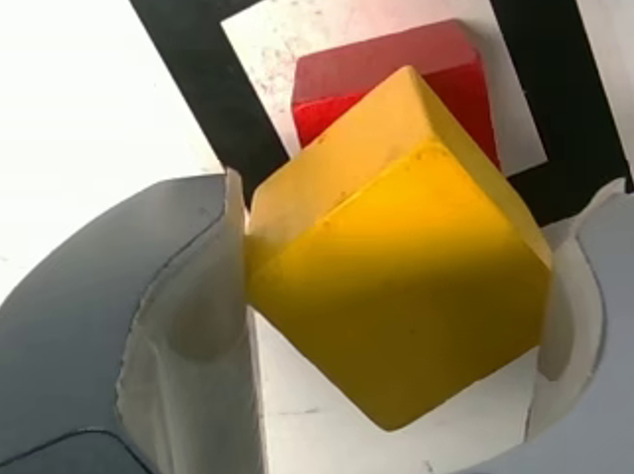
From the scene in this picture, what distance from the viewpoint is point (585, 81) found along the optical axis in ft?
0.651

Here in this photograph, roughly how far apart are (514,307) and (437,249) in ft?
0.050

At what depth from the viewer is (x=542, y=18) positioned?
192 millimetres

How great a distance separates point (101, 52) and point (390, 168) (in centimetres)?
11.5

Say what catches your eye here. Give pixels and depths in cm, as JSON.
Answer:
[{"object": "yellow cube", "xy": [403, 267], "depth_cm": 11.7}]

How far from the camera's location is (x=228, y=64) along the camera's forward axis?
198 millimetres

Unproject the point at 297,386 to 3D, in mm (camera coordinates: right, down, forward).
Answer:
(-7, 48, 247)

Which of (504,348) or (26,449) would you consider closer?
(26,449)

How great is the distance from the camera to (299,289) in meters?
0.119

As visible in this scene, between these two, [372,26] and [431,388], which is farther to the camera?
[372,26]

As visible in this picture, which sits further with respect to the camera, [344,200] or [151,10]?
[151,10]

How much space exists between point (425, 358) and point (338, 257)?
22 millimetres

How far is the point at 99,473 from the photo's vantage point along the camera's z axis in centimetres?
6.9

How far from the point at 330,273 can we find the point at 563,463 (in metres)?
0.058

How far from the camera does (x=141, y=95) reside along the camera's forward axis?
7.95 inches

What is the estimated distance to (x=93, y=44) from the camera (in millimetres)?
196

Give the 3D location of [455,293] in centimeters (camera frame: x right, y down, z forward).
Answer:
(2.1, 0.9, 11.8)

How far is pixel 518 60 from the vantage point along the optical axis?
19.6cm
